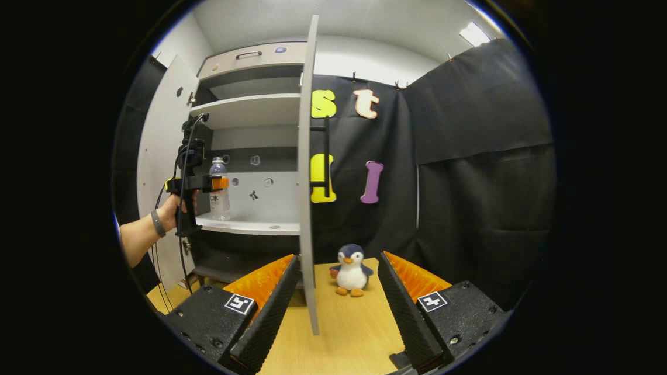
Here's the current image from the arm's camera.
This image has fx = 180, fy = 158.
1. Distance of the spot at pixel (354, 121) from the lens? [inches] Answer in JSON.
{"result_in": 43.4}
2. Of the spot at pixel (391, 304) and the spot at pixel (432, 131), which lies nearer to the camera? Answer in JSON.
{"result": "spot at pixel (391, 304)"}
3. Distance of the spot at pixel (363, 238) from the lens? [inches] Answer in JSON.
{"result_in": 43.8}
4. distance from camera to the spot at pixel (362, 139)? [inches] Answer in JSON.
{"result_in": 43.9}
